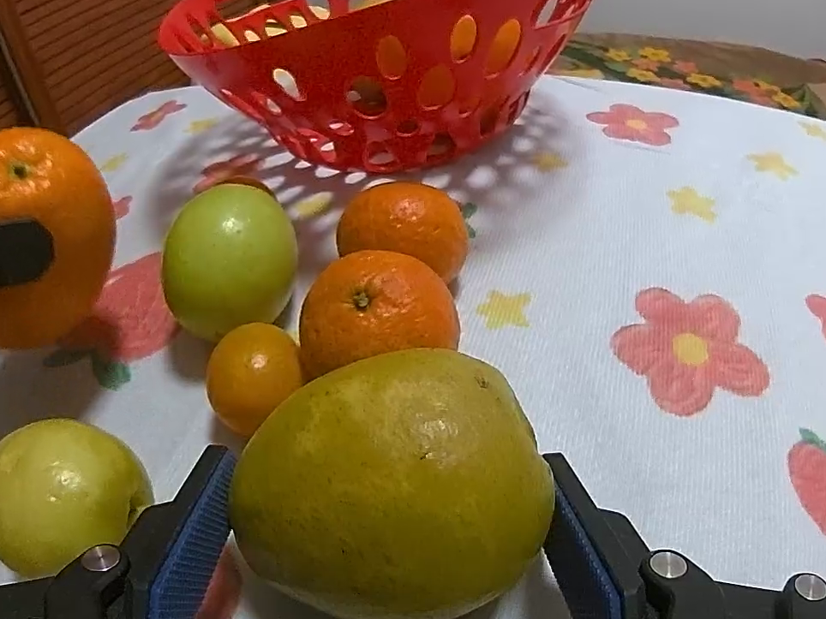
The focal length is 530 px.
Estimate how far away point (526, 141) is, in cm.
26.5
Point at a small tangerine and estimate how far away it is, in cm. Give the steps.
Location: (254, 379)
Endpoints: (213, 410), (290, 334)
Span in pixels = sqrt((290 - 213)^2 + (410 - 334)^2) = 108 px
Physical span: about 3.2 cm
Depth = focal length * physical span / span in pixels = 530 * 3.2 / 108 = 15.7 cm
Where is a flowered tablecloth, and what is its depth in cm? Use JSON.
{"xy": [741, 229], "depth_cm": 18.9}
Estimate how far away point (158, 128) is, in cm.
38.6
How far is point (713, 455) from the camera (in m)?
0.125
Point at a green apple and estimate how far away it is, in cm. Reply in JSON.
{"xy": [229, 259], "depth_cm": 16.3}
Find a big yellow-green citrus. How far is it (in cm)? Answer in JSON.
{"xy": [394, 486], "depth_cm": 8.1}
